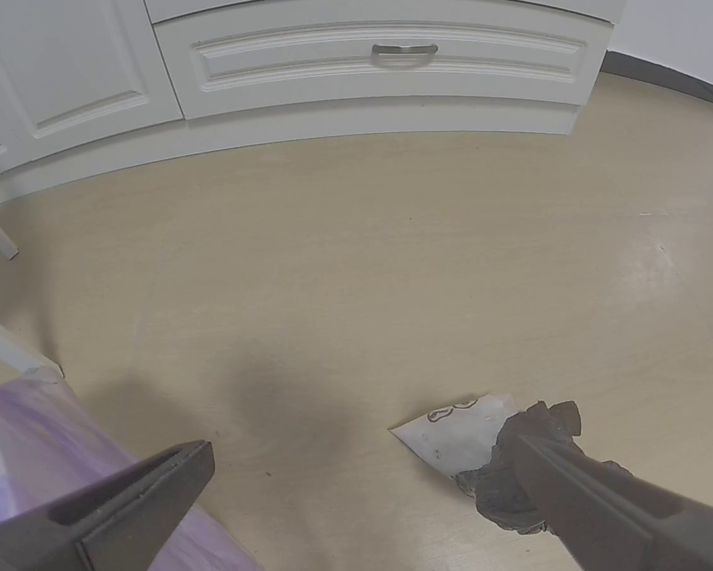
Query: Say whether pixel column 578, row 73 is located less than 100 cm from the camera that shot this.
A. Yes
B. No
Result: A. Yes
